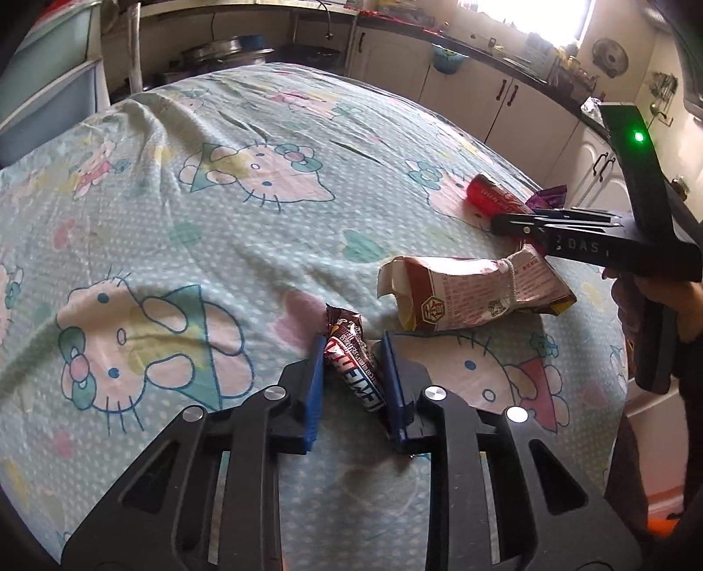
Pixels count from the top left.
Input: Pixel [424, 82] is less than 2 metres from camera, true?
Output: Yes.
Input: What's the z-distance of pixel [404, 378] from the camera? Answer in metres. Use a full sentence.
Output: The camera sees pixel [404, 378] at a depth of 0.086 metres.
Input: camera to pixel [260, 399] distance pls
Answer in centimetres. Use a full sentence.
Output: Looking through the camera, pixel [260, 399] is about 7.3 centimetres away.
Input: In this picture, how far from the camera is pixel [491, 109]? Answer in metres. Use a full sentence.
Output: Pixel [491, 109] sits 1.037 metres from the camera.
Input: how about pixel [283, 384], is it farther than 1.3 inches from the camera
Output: Yes.
